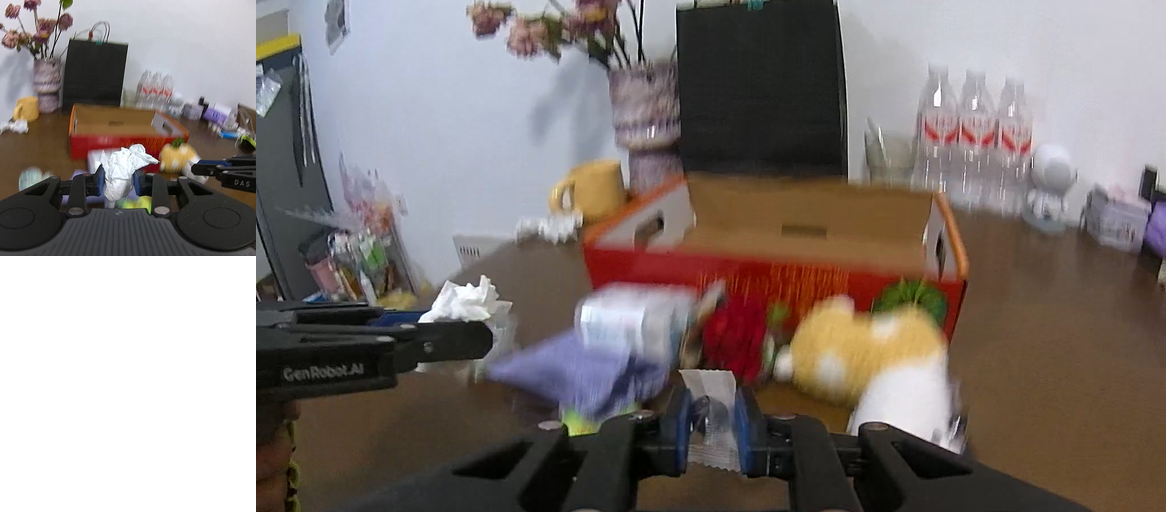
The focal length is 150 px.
Q1. How far is the crumpled white tissue near (126, 167) located from the point at (162, 132)? I need it in millimetres. Tell me briefly.
A1. The distance is about 437 mm.

Q2. The yellow mug near (26, 108) further away than the black paper bag near (94, 75)? (Y/N)
A2. N

Q3. distance from camera to the open red cardboard box near (112, 142)? I need it in millimetres. Tell me briefly.
A3. Close to 341 mm.

Q4. How far from the camera would you say the crumpled white tissue near (126, 167) is? I need it in millimetres. Tell me briefly.
A4. 135 mm from the camera.

